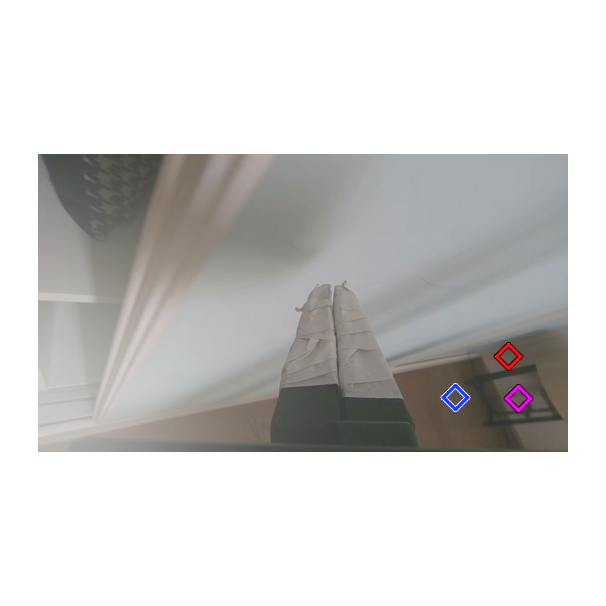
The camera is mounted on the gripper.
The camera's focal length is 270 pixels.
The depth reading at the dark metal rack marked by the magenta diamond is 1.88 m.
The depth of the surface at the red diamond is 1.94 m.
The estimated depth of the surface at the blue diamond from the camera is 1.79 m.
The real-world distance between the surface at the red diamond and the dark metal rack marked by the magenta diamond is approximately 0.29 m.
